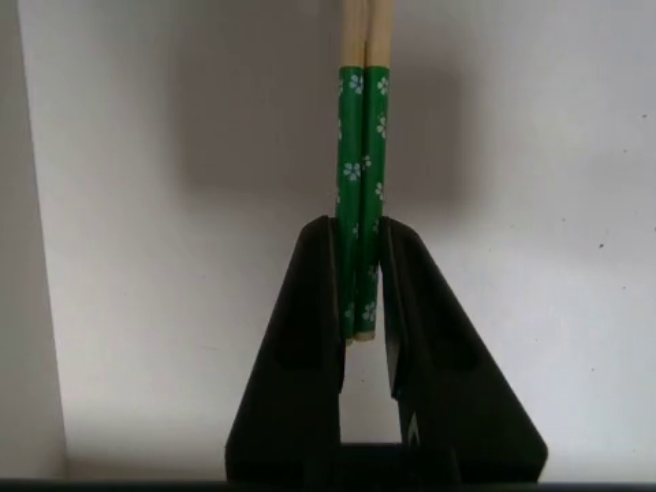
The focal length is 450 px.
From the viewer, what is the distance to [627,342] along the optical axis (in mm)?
172

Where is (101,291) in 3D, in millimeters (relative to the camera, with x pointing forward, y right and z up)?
(173, -88, -18)

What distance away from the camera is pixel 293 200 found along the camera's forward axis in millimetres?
160

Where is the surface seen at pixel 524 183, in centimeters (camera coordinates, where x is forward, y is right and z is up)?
(15.5, 6.8, 2.2)

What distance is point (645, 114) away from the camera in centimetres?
14.6

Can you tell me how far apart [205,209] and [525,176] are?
0.114 meters

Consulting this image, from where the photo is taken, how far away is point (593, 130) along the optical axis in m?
0.148

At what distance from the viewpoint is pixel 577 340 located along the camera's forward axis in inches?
6.79

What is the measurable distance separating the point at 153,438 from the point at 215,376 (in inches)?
1.77

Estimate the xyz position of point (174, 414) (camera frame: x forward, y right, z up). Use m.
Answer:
(0.193, -0.067, -0.073)

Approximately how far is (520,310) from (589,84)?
0.082 meters

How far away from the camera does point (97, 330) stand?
17.9 cm

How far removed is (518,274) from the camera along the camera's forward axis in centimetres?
16.6

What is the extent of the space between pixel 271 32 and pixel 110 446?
18.7cm

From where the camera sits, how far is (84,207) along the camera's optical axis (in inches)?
6.35

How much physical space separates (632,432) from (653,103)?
13.2 centimetres

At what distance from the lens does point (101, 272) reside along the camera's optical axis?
17.0 cm

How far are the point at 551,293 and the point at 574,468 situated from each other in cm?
8.6
